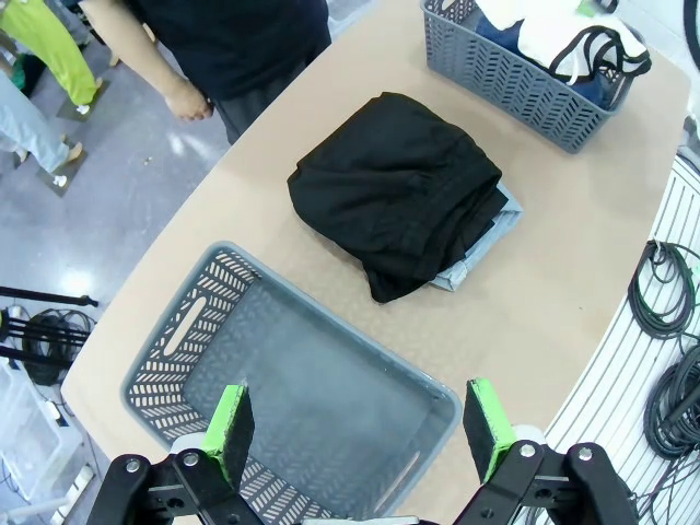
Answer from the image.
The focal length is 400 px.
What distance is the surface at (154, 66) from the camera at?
approx. 24.2 inches

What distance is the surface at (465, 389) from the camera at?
approx. 17.9 inches

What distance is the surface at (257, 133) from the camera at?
approx. 22.7 inches

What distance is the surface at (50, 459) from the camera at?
approx. 47.5 inches

